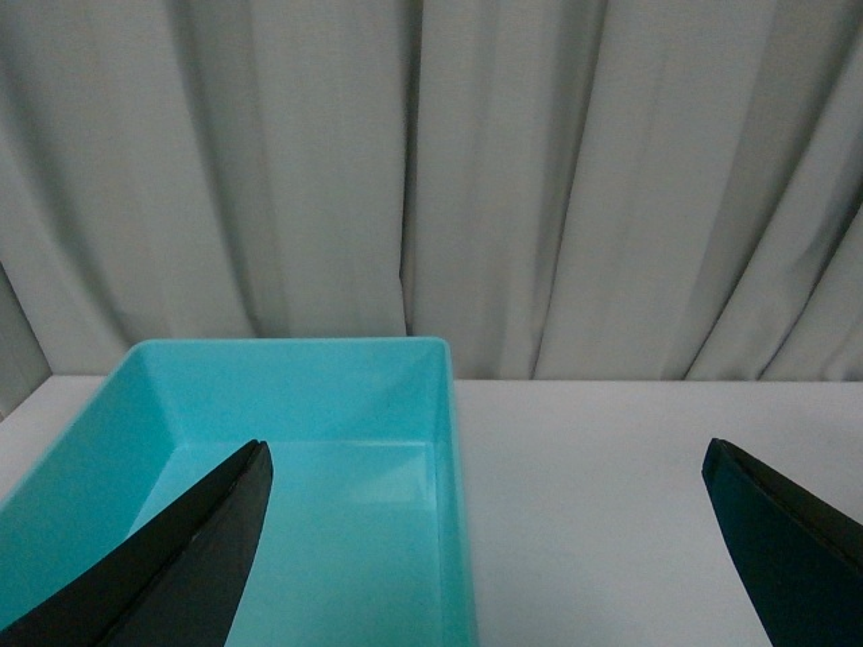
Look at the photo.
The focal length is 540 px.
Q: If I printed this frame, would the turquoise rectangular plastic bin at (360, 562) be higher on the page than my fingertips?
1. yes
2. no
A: 2.
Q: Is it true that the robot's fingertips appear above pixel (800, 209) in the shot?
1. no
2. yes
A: 1.
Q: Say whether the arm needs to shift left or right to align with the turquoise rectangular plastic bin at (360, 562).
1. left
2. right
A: 1.
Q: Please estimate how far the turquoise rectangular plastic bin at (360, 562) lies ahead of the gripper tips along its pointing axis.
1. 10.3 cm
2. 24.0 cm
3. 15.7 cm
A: 3.
